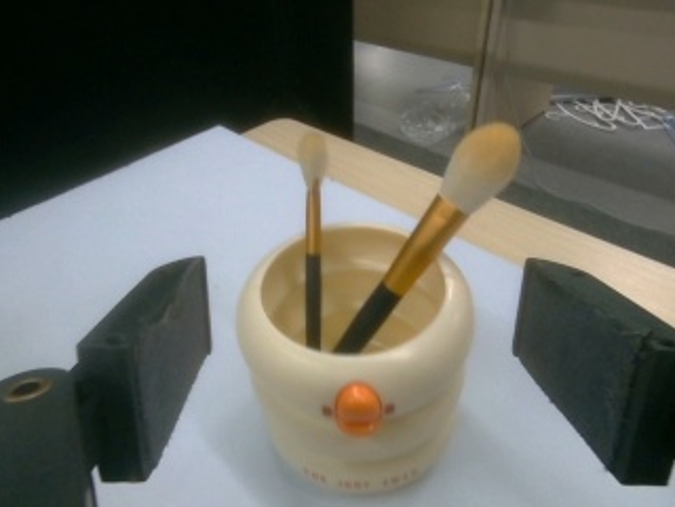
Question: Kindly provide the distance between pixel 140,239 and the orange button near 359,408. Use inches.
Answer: Approximately 11.5 inches.

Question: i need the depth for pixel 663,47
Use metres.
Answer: Depth: 1.228 metres.

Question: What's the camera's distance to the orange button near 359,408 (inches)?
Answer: That's 6.3 inches.

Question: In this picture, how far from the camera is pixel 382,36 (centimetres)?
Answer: That's 174.0 centimetres.

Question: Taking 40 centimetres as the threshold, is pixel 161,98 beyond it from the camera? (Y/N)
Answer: Y.

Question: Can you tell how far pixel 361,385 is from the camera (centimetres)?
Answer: 16.1 centimetres or so.

